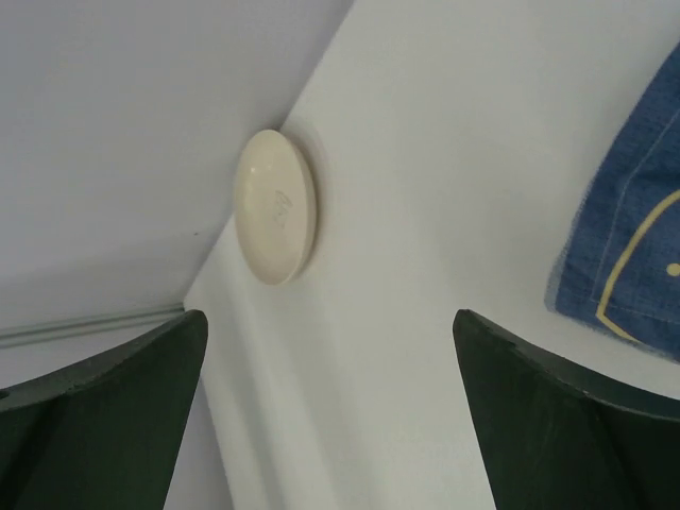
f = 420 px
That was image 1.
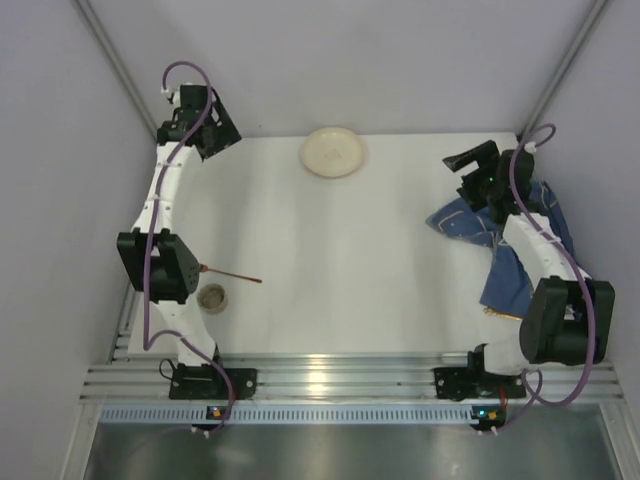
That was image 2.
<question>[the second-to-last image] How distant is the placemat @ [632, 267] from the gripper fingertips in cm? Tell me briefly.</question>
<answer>That's about 18.6 centimetres.</answer>
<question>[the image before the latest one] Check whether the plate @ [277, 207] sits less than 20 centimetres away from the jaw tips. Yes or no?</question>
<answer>no</answer>
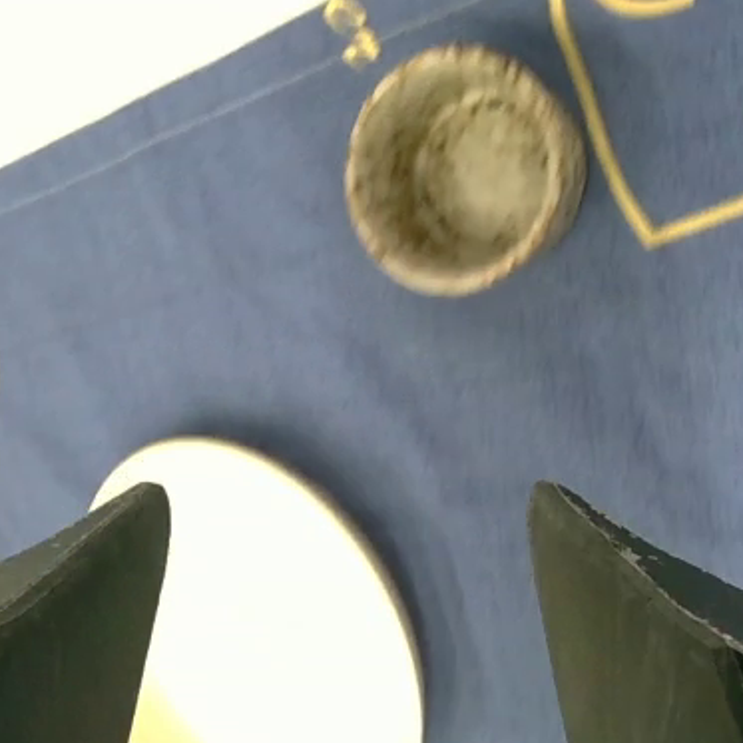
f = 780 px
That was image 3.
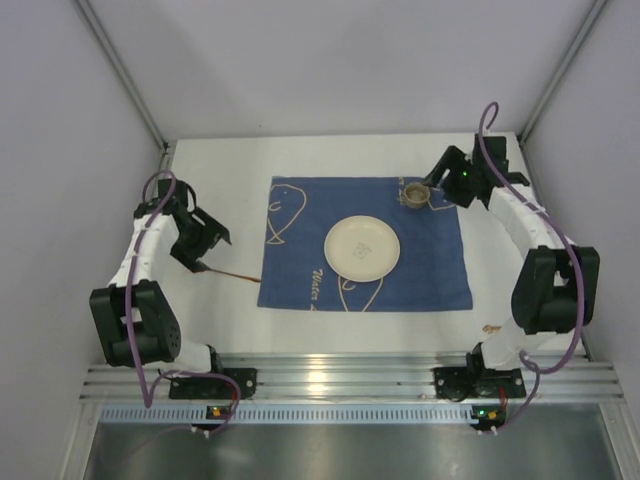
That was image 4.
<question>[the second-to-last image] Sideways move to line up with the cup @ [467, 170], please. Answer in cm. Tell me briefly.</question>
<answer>Around 3.9 centimetres right.</answer>
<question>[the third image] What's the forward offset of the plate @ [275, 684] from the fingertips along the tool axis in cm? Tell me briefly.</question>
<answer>That'd be 5.0 centimetres.</answer>
